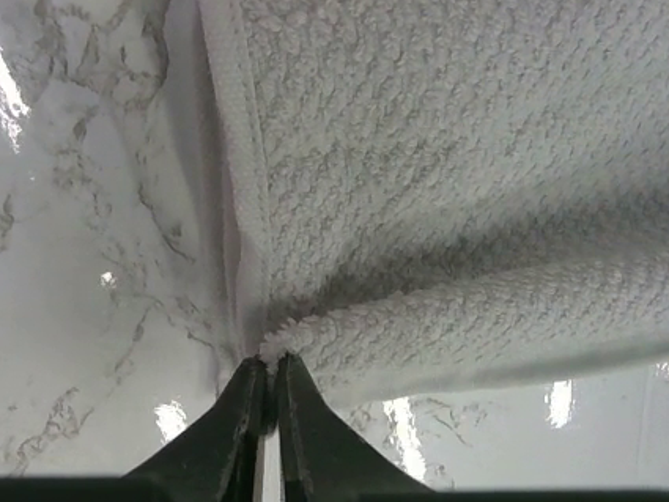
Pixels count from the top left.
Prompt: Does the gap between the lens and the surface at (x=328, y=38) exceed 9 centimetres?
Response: Yes.

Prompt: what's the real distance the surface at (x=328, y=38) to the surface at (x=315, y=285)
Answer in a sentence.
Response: The segment joining the surface at (x=328, y=38) and the surface at (x=315, y=285) has a length of 5.8 centimetres.

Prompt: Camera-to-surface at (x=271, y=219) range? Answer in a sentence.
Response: The camera depth at the surface at (x=271, y=219) is 14.6 centimetres.

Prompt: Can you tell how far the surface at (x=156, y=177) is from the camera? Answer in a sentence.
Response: From where the picture was taken, the surface at (x=156, y=177) is about 14.5 centimetres away.

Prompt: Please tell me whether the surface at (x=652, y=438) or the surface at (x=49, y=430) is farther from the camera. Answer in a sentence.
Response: For the surface at (x=652, y=438) versus the surface at (x=49, y=430), the deeper object is the surface at (x=652, y=438).

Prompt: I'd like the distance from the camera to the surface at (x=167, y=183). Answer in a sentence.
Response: The depth of the surface at (x=167, y=183) is 14.7 centimetres.

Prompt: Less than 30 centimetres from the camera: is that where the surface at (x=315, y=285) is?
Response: Yes.

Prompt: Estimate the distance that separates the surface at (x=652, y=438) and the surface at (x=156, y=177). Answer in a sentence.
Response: The segment joining the surface at (x=652, y=438) and the surface at (x=156, y=177) has a length of 22.7 centimetres.

